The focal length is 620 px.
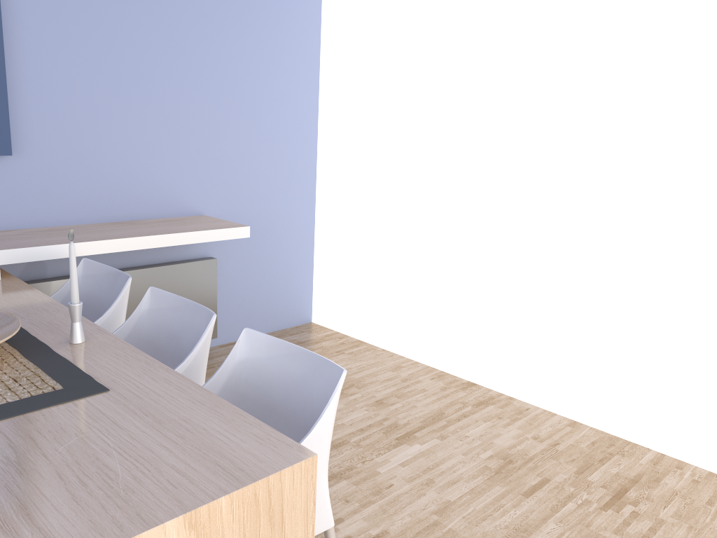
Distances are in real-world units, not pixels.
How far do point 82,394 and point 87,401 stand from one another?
0.14 ft

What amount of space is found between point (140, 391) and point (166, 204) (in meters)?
2.12

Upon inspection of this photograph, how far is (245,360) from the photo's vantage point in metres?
1.87

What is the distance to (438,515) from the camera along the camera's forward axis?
91.2 inches

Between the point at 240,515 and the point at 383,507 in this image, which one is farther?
the point at 383,507

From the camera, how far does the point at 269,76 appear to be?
12.6ft

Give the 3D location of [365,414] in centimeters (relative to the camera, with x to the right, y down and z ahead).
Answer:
(4, 73, 310)

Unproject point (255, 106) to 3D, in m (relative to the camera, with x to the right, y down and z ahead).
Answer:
(-0.63, -0.99, 3.81)

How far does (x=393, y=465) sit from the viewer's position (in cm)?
264

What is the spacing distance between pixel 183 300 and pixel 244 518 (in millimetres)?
1152

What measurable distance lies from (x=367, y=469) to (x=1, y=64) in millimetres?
2379

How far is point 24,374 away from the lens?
164cm

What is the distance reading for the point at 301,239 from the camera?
4282 millimetres

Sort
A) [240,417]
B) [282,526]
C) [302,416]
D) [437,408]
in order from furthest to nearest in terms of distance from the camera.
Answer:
[437,408]
[302,416]
[240,417]
[282,526]

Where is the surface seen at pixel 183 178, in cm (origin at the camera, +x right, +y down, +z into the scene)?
(-100, -51, 355)

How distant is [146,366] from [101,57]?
203 centimetres

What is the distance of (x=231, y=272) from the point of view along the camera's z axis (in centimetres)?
391

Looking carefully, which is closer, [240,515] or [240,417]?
[240,515]

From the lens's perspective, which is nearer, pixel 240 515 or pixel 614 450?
pixel 240 515

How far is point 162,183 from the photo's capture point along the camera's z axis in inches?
137

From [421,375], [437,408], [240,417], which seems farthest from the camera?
[421,375]

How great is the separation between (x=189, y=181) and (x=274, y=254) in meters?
0.81

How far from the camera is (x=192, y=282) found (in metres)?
3.63
